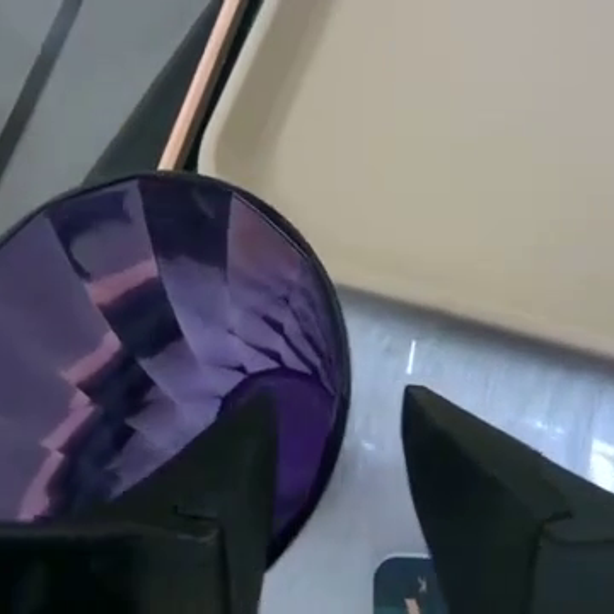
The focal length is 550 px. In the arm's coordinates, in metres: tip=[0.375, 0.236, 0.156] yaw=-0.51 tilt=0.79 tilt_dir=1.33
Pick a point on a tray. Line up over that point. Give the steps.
Tray: at (543, 164)
Spot straight below the gripper: (405, 485)
Gap right in the image ≈ 0.084 m
Gap up in the image ≈ 0.161 m
Image right, in the arm's axes = (cos(yaw), sin(yaw)) = (cos(-0.51), sin(-0.51)) = (0.873, -0.488)
Image up, in the arm's axes = (-sin(yaw), cos(yaw)) = (0.488, 0.873)
Move = gap right · image right + gap up · image up = 0.084 · (0.873, -0.488) + 0.161 · (0.488, 0.873) = (0.152, 0.100) m
Target = tip + move = (0.375, 0.236) + (0.152, 0.100) = (0.527, 0.336) m
Distance to move = √(0.152² + 0.100²) = 0.182 m
Lined up before moving (within 0.02 m)? 0.182 ≥ 0.02, so no
